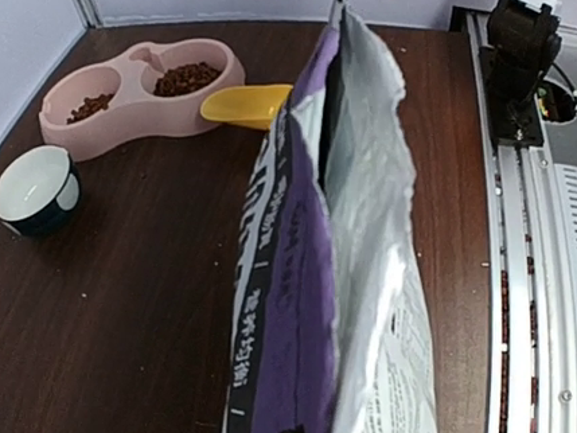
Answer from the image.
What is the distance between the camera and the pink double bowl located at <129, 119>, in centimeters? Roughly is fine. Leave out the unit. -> 56
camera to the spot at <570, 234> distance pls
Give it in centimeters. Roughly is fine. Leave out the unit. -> 43
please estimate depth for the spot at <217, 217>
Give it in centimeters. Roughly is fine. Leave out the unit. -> 49
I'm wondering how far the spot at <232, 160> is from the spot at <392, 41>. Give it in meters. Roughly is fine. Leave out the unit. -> 0.32
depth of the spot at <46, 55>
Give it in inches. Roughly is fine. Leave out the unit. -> 29
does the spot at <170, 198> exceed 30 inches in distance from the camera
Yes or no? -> no
